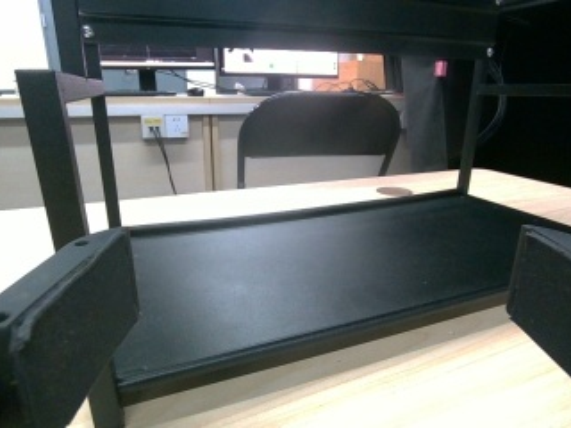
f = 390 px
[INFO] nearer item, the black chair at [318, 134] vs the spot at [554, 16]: black chair at [318, 134]
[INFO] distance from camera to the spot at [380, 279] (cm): 31.1
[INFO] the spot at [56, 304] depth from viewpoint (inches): 2.5
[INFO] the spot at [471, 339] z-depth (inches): 10.1
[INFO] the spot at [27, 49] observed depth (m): 2.876
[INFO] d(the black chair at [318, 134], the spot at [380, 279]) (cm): 83.2
